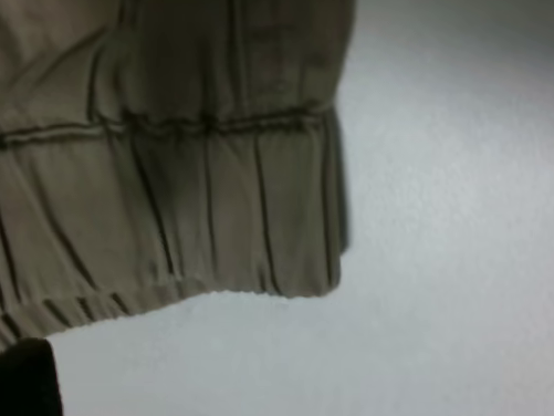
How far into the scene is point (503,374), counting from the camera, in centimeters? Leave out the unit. 15.9
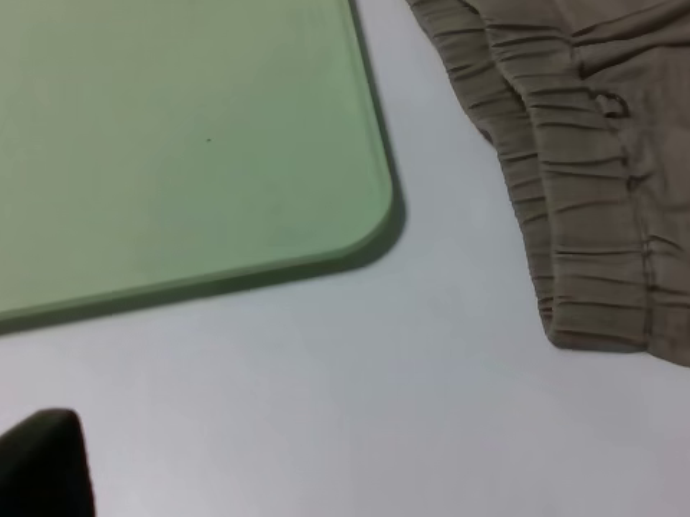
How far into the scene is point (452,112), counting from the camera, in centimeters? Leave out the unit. 43.6
